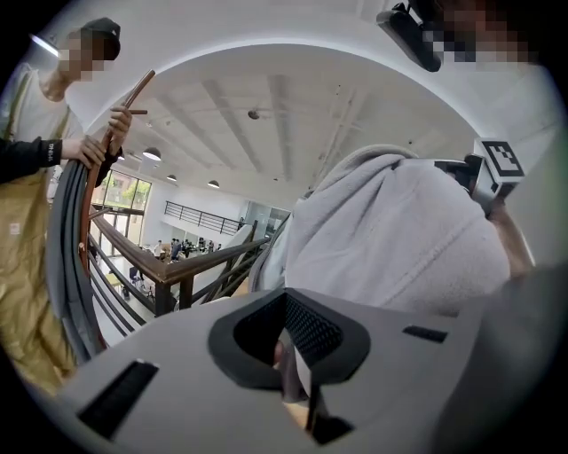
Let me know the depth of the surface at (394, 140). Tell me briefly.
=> Roughly 1.90 m.
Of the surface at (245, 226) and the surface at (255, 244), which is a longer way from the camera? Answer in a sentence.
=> The surface at (245, 226) lies farther out.
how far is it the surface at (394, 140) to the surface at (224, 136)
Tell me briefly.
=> ~4.54 m
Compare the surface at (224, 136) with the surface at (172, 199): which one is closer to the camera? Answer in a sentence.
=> It looks like the surface at (224, 136) is nearer.
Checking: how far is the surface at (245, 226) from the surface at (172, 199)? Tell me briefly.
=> Best guess: 4.43 m.
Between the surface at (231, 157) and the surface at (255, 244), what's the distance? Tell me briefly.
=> 4.92 m
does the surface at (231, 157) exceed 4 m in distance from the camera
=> Yes
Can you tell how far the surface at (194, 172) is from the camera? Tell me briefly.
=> Roughly 5.68 m.
